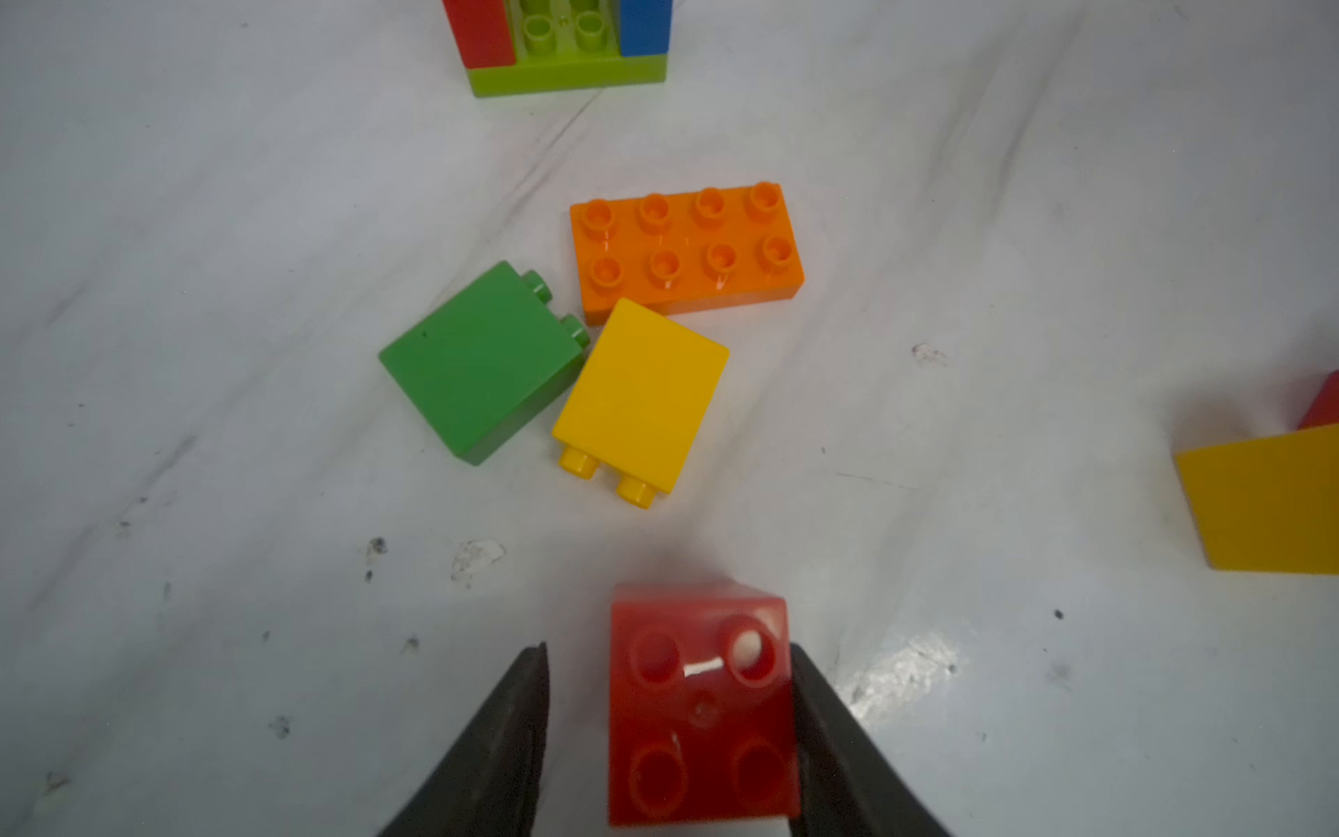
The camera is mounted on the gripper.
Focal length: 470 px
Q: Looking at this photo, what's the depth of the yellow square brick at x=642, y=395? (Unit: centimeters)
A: 11.4 centimeters.
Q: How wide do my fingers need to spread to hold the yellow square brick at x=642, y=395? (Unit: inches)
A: 1.2 inches.
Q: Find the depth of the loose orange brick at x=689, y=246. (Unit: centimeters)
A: 13.2 centimeters.
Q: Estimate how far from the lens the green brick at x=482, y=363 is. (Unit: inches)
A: 4.4 inches.
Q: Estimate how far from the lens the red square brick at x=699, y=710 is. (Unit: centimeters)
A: 7.9 centimeters.
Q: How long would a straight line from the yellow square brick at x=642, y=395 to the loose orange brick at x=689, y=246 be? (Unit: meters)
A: 0.045 meters.
